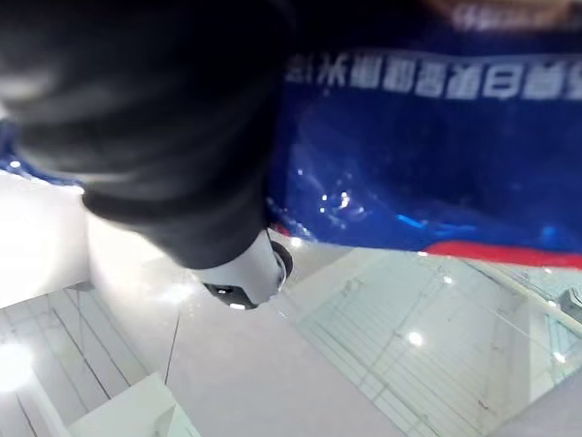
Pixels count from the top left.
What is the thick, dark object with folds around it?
A black ribbed sleeve or cover
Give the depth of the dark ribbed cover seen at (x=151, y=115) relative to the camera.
That's 5.0 centimeters.
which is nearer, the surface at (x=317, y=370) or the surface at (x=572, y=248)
The nearer one is the surface at (x=572, y=248).
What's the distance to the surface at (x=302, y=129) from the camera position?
That's 7.5 centimeters.
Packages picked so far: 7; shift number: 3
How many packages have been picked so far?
7 packages
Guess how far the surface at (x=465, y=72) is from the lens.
Estimated at 6.6 centimeters.
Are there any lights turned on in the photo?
Yes, there are.
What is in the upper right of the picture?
It is a shiny blue plastic package with pale printed writing.
